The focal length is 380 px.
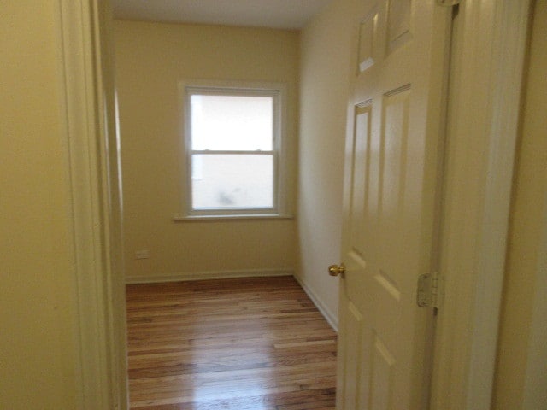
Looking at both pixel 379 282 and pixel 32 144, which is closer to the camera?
pixel 32 144

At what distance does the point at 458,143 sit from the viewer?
0.92 metres

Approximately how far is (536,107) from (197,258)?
361 centimetres

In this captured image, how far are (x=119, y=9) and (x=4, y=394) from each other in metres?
3.31

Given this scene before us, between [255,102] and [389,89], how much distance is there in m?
2.97

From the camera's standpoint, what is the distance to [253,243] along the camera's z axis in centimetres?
414

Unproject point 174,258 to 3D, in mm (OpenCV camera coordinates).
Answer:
(-1036, 561, 4020)

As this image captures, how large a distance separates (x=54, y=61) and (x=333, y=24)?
8.62 ft

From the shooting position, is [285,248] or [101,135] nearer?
[101,135]

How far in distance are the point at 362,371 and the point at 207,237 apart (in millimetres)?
2841

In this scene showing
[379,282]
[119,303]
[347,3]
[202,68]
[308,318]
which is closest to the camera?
[119,303]

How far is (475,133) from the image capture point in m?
0.87

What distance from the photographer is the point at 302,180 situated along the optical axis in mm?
3896

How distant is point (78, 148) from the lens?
768 mm

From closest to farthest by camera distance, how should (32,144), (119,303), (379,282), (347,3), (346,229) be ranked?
(32,144), (119,303), (379,282), (346,229), (347,3)

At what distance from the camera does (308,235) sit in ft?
12.2

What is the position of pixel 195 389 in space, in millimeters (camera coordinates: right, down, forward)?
(-451, 1066, 2207)

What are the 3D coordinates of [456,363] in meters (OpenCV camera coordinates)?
(0.46, 0.40, 0.97)

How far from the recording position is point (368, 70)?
1312 millimetres

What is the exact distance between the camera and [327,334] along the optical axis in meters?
2.90

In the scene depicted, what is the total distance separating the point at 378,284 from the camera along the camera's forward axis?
1.26m

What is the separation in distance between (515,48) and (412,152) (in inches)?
12.5

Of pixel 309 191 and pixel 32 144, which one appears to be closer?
pixel 32 144
